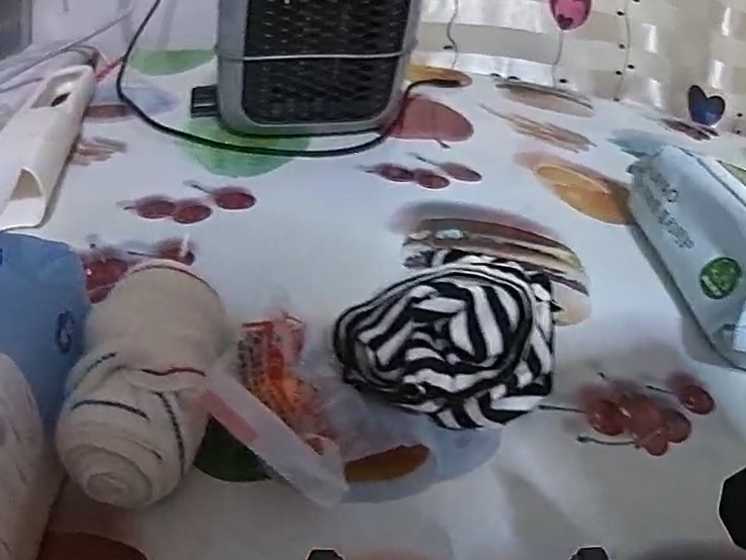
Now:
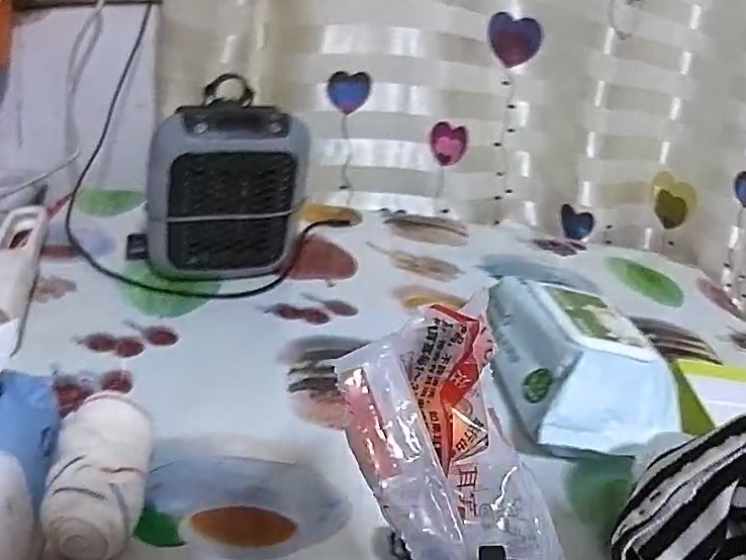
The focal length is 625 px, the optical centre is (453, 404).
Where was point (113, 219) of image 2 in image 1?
[174, 77]
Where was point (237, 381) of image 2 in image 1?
[334, 253]
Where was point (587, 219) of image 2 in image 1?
[718, 104]
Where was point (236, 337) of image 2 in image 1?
[330, 200]
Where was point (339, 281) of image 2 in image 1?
[453, 143]
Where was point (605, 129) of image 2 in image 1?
[743, 6]
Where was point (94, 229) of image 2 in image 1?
[150, 88]
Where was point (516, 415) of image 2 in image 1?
[688, 314]
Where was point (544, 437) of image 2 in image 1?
[737, 342]
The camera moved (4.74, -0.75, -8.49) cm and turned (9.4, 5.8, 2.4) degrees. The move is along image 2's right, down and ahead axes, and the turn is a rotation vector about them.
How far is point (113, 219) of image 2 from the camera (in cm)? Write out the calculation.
In image 1: (174, 77)
Lens distortion: too large to triangulate
Estimated depth ≈ 50.4 cm
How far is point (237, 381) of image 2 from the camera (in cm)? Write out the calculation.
In image 1: (334, 253)
Lens distortion: too large to triangulate
Estimated depth ≈ 37.0 cm
